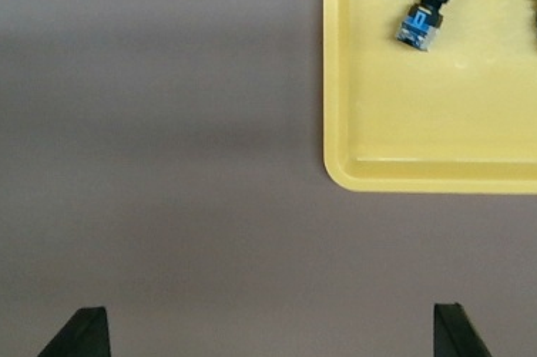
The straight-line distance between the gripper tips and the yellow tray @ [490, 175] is 44 centimeters.
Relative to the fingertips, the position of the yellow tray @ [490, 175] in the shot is higher.
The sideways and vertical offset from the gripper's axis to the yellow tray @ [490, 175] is 20 centimeters to the right and 5 centimeters down.
